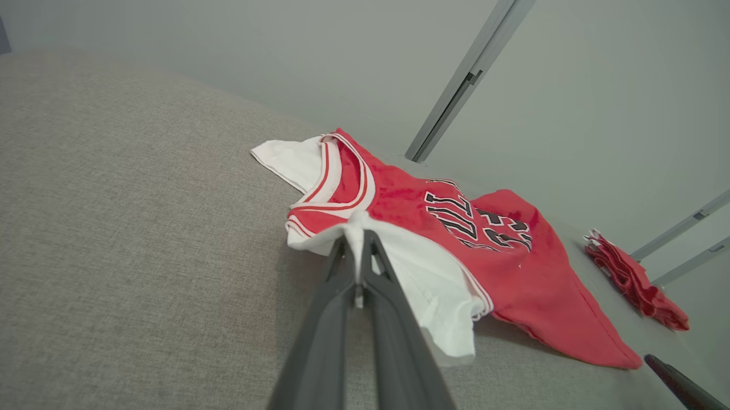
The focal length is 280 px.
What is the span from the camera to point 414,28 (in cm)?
58.1

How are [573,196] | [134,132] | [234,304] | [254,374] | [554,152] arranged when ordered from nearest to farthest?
1. [254,374]
2. [234,304]
3. [134,132]
4. [554,152]
5. [573,196]

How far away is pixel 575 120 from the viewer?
72.4 centimetres

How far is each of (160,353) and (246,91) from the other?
0.652 metres

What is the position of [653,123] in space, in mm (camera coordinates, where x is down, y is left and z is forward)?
(-255, -783, 720)

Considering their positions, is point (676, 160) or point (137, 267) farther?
point (676, 160)

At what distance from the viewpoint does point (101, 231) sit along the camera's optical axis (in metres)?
0.178

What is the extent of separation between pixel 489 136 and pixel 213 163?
28.18 inches

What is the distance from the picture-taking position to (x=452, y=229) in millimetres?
289

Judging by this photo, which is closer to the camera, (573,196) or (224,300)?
(224,300)

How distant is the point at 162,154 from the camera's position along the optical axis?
245mm

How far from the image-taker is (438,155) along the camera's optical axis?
2.647 ft

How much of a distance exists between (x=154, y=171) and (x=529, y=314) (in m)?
0.356

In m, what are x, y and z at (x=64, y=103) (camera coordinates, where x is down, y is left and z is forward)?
(-0.107, 0.282, 0.246)

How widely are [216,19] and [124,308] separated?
2.074 ft

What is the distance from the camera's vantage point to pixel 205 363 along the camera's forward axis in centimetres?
15.5

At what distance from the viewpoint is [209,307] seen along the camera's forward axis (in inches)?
6.86

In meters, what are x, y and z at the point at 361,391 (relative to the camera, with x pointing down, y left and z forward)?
(0.113, 0.002, 0.179)

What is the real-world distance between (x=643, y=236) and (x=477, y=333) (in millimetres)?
1219

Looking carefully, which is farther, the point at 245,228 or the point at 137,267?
the point at 245,228

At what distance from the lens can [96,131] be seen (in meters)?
0.235

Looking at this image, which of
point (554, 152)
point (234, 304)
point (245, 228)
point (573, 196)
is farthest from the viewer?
point (573, 196)

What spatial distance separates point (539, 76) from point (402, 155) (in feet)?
1.241
